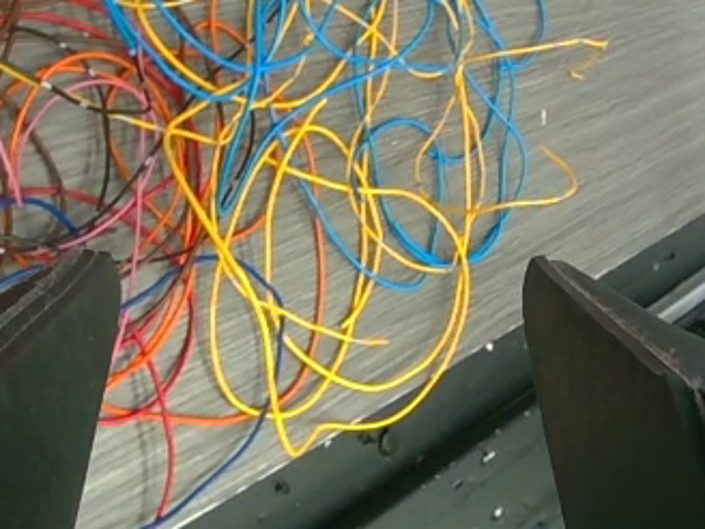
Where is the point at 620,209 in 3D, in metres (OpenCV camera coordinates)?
(0.154, -0.032, 0.488)

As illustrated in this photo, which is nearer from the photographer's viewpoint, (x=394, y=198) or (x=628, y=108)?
(x=394, y=198)

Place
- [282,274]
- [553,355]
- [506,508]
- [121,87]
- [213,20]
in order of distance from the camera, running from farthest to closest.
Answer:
1. [506,508]
2. [282,274]
3. [213,20]
4. [121,87]
5. [553,355]

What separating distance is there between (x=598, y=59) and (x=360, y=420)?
0.829 ft

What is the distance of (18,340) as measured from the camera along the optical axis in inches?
4.03

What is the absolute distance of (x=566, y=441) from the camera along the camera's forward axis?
0.12 m

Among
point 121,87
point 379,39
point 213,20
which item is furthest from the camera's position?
point 379,39

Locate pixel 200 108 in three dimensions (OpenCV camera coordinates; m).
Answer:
(-0.054, -0.055, 0.294)

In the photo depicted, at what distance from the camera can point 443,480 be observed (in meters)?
0.40

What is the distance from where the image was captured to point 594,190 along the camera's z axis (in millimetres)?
471

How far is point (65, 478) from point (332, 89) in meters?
0.21

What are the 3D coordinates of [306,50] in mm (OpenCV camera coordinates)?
(-17, -80, 309)

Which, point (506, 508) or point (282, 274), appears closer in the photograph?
point (282, 274)

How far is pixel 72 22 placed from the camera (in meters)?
0.26

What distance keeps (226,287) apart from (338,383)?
0.222 ft

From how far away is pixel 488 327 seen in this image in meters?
0.41

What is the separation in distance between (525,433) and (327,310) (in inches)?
5.80

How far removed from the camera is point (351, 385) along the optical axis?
345mm

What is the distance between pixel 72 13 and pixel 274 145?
0.281 feet

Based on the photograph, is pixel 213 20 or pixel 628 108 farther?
pixel 628 108

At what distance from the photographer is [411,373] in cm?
36.6

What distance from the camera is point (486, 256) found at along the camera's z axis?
409 millimetres
